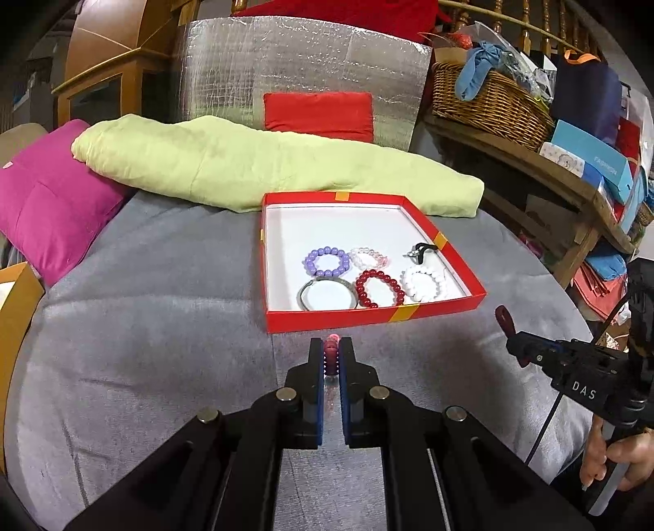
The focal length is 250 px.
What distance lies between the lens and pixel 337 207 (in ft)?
1.437

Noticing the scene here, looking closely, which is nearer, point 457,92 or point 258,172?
point 258,172

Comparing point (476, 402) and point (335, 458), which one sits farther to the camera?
point (476, 402)

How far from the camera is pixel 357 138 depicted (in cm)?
81.0

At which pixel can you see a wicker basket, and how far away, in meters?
(490, 102), 0.498 meters

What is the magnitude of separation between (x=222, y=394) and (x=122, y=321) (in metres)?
0.149

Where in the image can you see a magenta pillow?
[44,200]

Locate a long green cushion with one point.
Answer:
[261,163]

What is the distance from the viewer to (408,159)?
1.686 ft

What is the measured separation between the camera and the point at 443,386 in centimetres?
20.5

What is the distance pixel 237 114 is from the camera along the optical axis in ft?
2.560

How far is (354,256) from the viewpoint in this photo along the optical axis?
0.321 metres

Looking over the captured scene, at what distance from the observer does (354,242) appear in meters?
0.361

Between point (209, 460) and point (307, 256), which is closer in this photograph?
point (209, 460)

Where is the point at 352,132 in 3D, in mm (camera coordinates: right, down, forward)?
(93, -545, 802)

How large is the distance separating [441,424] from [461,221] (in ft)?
1.892

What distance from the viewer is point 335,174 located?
43.8cm

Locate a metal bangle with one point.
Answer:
(325, 293)

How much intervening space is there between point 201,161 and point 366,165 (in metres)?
0.324

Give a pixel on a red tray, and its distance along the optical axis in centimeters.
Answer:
[368, 316], 24.3 centimeters

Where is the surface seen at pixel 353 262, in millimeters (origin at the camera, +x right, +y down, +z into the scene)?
(35, -23, 319)

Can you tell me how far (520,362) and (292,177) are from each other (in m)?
0.430
